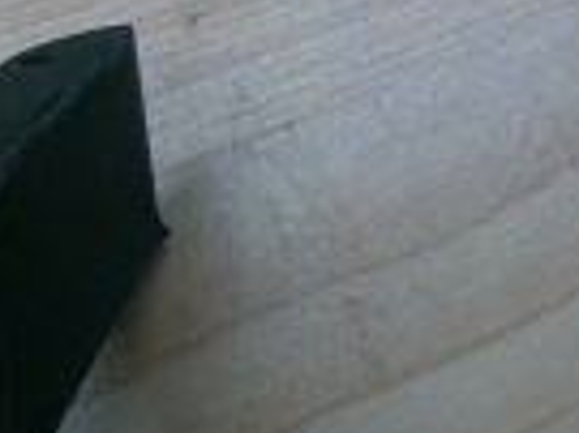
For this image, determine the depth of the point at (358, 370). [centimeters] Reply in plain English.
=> I'd say 9.8cm.
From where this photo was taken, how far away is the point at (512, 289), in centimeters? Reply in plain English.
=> Roughly 9.8cm.
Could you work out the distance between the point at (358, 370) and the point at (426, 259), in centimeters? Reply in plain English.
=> Roughly 1.4cm in a straight line.
